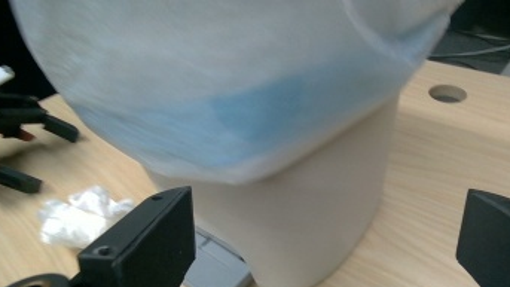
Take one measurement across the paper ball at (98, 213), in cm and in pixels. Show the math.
True span ≈ 8.6 cm
Edges: (40, 232), (132, 203)
Span in the image = √((132 − 40)² + (232 − 203)²) = 96 px
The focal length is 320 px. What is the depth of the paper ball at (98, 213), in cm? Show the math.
Distance = focal length × true span / span in the image = 320 × 8.6 / 96 = 28.7 cm
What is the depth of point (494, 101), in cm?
41.9
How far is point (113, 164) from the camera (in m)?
0.397
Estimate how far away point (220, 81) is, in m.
0.108
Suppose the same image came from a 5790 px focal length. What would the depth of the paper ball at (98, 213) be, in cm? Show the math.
Distance = focal length × true span / span in the image = 5790 × 8.6 / 96 = 518.7 cm
